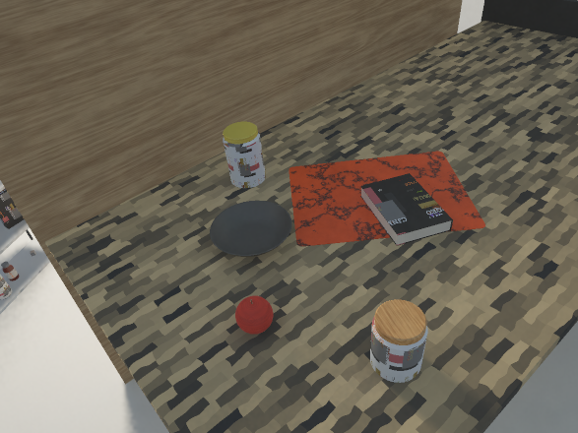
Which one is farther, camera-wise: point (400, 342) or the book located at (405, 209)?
the book located at (405, 209)

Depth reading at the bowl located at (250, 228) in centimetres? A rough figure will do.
101 centimeters

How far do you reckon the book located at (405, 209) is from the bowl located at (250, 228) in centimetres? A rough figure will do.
34 centimeters

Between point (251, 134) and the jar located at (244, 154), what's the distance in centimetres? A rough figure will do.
5 centimeters

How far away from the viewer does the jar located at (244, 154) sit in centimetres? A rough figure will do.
106 centimeters

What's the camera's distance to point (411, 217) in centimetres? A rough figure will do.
95 centimeters

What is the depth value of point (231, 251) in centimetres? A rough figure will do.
94 centimeters

